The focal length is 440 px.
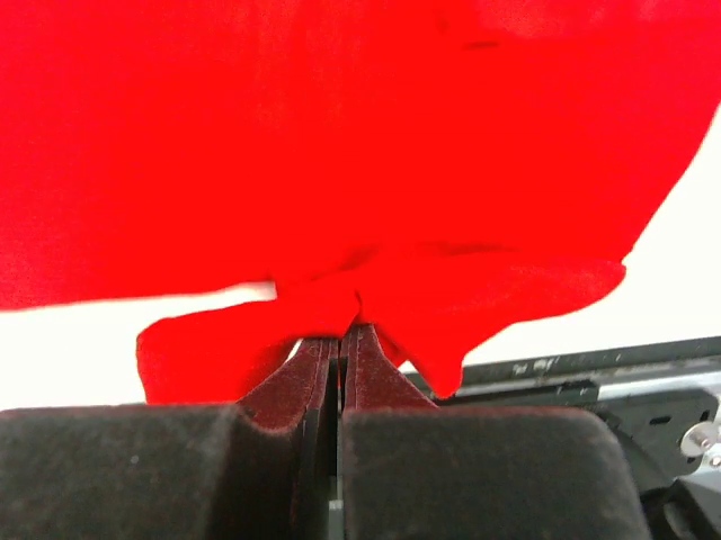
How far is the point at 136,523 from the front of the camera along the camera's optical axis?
0.029m

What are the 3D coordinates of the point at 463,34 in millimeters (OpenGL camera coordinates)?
(44, 105, -192)

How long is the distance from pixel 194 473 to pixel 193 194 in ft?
0.614

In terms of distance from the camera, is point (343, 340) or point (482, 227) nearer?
point (343, 340)

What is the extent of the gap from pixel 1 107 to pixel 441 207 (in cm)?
19.1

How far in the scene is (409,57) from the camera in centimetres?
19.4

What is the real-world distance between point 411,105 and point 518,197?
0.230 ft

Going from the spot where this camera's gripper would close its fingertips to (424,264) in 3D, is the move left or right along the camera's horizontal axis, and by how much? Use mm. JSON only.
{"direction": "right", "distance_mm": 35}

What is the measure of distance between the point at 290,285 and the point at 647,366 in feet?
0.777

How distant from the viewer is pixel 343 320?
5.34 inches

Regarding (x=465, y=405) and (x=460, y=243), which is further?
(x=465, y=405)

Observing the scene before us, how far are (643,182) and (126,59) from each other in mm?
251

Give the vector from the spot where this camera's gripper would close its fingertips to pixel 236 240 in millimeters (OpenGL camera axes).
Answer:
(-54, 35, -60)

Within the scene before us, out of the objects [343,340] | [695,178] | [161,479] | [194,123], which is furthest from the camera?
[695,178]

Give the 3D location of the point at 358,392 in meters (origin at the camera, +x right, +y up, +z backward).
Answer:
(-0.001, -0.023, -0.084)

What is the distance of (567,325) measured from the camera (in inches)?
10.24

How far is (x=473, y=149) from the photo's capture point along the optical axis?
0.210m

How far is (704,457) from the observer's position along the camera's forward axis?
12.43 inches

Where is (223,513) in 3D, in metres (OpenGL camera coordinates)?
(-0.011, -0.019, -0.035)

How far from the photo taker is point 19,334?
0.209m

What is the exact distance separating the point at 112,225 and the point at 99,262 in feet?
0.063

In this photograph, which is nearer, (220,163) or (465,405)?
(220,163)

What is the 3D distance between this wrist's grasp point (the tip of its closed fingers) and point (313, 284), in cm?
6.1

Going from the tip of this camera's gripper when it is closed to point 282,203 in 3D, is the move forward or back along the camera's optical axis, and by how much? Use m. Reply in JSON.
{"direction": "forward", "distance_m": 0.057}

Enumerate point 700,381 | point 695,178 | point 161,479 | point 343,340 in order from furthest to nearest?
point 700,381, point 695,178, point 343,340, point 161,479

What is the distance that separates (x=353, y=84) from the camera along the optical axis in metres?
0.195

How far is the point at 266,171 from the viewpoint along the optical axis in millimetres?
201
